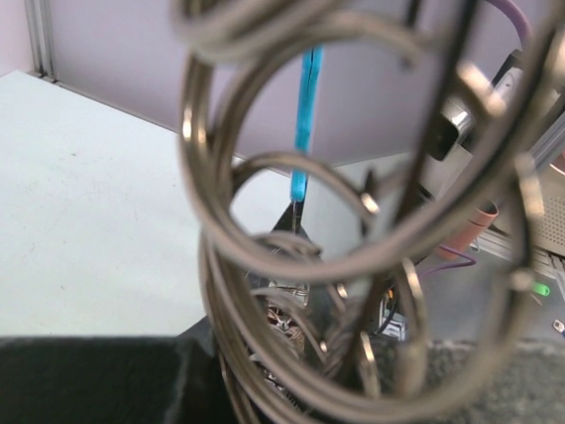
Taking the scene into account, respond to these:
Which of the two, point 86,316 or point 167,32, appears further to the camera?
point 167,32

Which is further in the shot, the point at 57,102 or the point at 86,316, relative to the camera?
the point at 57,102

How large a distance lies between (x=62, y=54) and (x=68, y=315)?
0.626 meters

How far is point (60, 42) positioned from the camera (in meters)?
0.825

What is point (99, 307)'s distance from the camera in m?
0.504

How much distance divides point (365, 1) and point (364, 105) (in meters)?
0.185

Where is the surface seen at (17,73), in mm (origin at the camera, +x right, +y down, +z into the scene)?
(-543, -282, 797)

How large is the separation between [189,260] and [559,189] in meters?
0.769

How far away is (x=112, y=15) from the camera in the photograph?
30.25 inches

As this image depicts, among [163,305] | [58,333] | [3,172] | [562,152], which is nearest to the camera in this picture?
[58,333]

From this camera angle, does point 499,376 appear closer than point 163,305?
Yes

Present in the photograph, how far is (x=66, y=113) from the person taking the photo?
0.758 m

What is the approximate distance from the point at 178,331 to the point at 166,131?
0.455 m

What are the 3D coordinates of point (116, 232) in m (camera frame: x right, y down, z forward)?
(-0.256, 0.032, 0.595)

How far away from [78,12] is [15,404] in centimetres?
93.6

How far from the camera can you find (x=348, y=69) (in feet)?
2.409

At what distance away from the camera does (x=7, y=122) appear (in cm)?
69.3

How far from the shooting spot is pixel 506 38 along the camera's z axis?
0.637 metres

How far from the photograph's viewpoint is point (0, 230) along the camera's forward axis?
539mm

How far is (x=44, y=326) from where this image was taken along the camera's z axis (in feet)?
1.528

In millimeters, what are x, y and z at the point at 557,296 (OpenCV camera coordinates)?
(593, 182, 817)

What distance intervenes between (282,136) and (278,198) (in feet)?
0.523

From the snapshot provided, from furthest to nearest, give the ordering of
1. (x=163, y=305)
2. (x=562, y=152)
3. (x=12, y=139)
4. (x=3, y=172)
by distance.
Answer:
1. (x=562, y=152)
2. (x=12, y=139)
3. (x=3, y=172)
4. (x=163, y=305)
